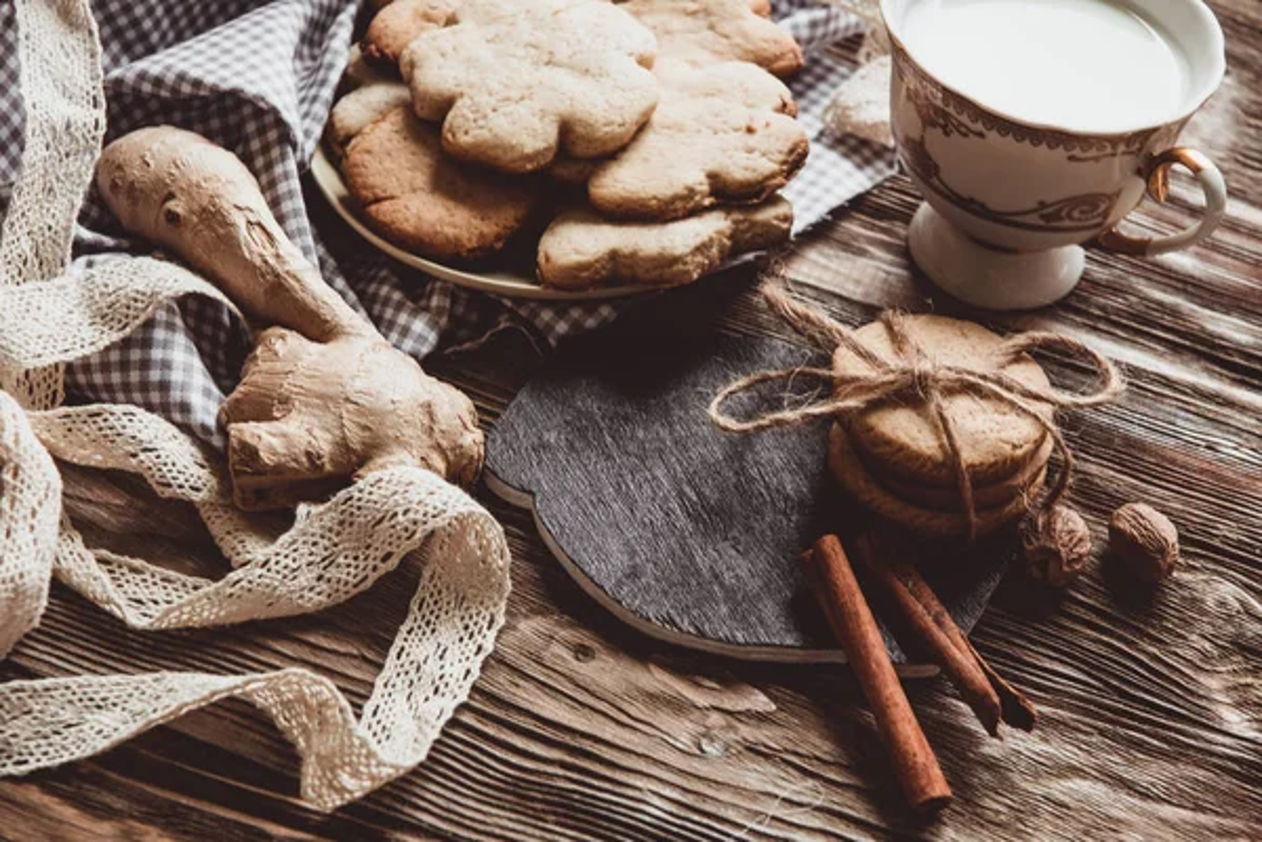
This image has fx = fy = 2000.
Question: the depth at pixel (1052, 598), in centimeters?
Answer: ~58.1 cm

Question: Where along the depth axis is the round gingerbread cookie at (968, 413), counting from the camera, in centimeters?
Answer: ~55.9 cm

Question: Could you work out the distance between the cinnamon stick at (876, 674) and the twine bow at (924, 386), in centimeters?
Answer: ~8.1 cm

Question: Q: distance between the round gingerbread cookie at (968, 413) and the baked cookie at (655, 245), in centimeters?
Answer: ~11.1 cm

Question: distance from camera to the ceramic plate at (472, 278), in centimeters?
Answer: ~61.4 cm

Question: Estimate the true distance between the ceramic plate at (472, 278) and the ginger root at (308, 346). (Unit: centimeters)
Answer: ~6.0 cm

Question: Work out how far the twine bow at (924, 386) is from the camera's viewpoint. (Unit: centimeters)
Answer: ~55.9 cm

